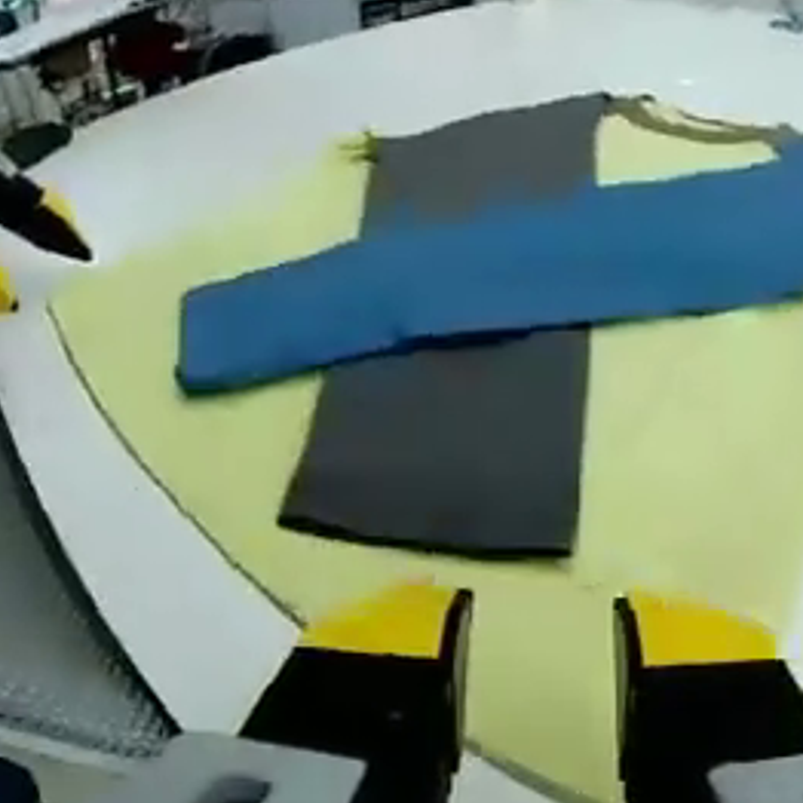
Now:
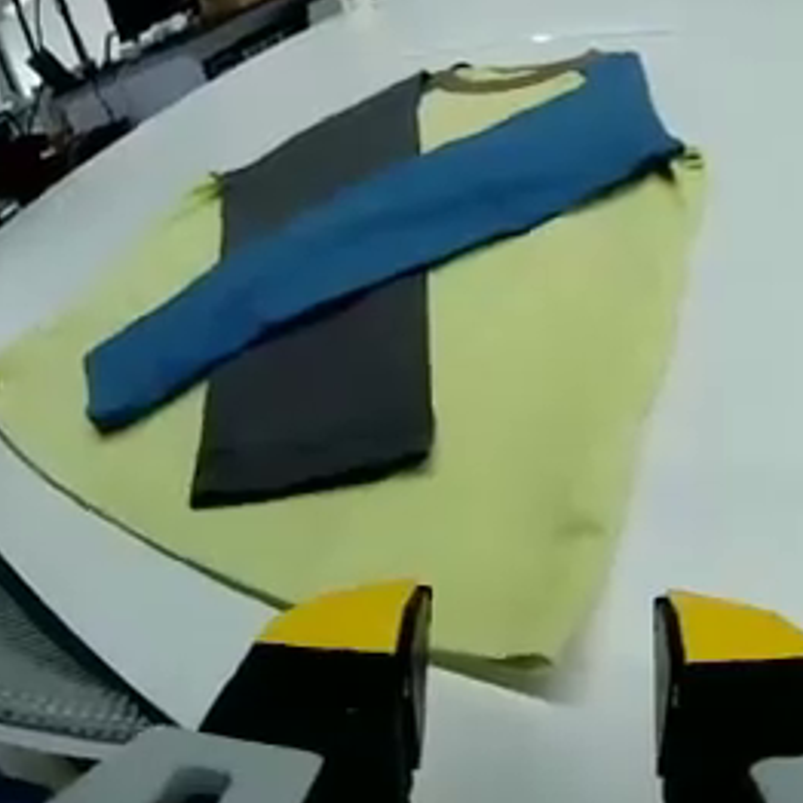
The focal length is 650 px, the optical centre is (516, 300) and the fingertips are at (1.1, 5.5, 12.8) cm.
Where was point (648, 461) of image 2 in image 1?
[794, 618]
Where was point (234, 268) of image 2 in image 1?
[373, 251]
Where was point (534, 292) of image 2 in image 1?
[704, 391]
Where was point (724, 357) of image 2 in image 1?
out of view
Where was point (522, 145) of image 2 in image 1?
[708, 213]
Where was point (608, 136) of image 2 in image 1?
[800, 232]
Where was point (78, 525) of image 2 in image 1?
[140, 498]
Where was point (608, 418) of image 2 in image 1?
[761, 562]
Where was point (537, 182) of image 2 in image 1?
[723, 262]
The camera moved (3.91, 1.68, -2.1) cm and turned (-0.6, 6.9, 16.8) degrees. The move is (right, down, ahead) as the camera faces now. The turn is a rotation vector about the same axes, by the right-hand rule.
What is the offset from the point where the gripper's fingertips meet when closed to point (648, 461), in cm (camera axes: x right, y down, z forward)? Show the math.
Same point in image 1: (794, 618)
Lens distortion: too large to triangulate
Estimated depth ≈ 17.4 cm
Right of the camera ≈ 3.6 cm
Down from the camera ≈ 4.5 cm
Offset = (right, down, depth) − fingertips = (3.6, 4.5, 17.4) − (1.1, 5.5, 12.8) = (2.5, -1.0, 4.6) cm
If I closed now, would that point be between the fingertips? no
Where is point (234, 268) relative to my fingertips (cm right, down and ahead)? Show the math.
Same point in image 1: (373, 251)
Lens distortion: too large to triangulate
Estimated depth ≈ 31.8 cm
Right of the camera ≈ -14.8 cm
Down from the camera ≈ -1.7 cm
Offset = (right, down, depth) − fingertips = (-14.8, -1.7, 31.8) − (1.1, 5.5, 12.8) = (-15.9, -7.2, 19.0) cm
If I closed now, would that point be between the fingertips? no
